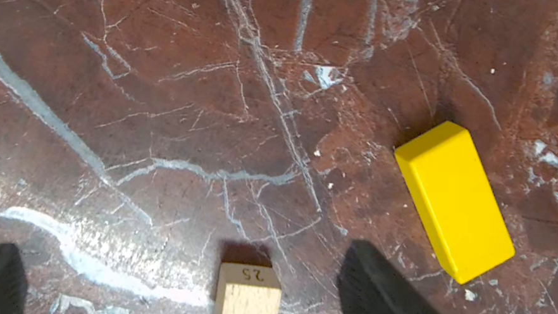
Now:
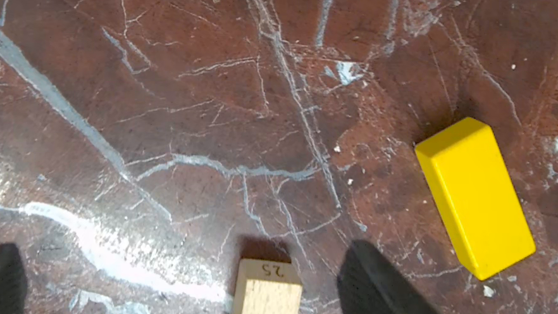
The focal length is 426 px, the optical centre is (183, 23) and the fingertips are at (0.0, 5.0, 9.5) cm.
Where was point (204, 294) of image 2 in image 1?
[185, 298]
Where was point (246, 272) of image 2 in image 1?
[226, 276]
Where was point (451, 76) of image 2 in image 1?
[430, 81]
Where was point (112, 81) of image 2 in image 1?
[92, 86]
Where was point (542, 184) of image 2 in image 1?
[522, 188]
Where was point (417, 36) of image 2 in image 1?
[396, 40]
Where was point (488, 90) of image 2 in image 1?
[467, 94]
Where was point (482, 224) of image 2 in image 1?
[461, 228]
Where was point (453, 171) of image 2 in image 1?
[432, 176]
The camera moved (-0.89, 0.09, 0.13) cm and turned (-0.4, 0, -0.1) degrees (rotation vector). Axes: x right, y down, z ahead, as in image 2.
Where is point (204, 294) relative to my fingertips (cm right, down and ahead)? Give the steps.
Same point in image 1: (185, 298)
Lens distortion: small
Corrected for the turn = (185, 298) rotated by (0.4, 0, 0.1) degrees = (185, 294)
Disparity in x = 185 − 204 = -19 px
Pixels from centre = 185 − 183 = 2 px
Depth = (focal length × move right − pixels from centre × move ahead) ÷ disparity = (426 × (-0.89) − 2 × 0.13) ÷ (-19) = (-379.14 − 0.26) ÷ (-19) = -379.4 ÷ (-19) = 20.0 cm
Right of the camera ≈ 1.0 cm
Down from the camera ≈ 11.9 cm
Offset = (right, down, depth) − fingertips = (1.0, 11.9, 20.0) − (0.0, 5.0, 9.5) = (1.0, 6.9, 10.5) cm
Between the fingers? no
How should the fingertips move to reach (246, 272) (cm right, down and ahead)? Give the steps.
Same point in image 1: (226, 276)
Lens distortion: small
Corrected for the turn = (226, 276) rotated by (0.4, 0, 0.1) degrees = (225, 272)
Disparity in x = 225 − 246 = -21 px
Pixels from centre = 225 − 183 = 42 px
Depth = (focal length × move right − pixels from centre × move ahead) ÷ disparity = (426 × (-0.89) − 42 × 0.13) ÷ (-21) = (-379.14 − 5.46) ÷ (-21) = -384.6 ÷ (-21) = 18.3 cm
Right of the camera ≈ 2.7 cm
Down from the camera ≈ 10.0 cm
Offset = (right, down, depth) − fingertips = (2.7, 10.0, 18.3) − (0.0, 5.0, 9.5) = (2.7, 5.0, 8.8) cm
Between the fingers? no
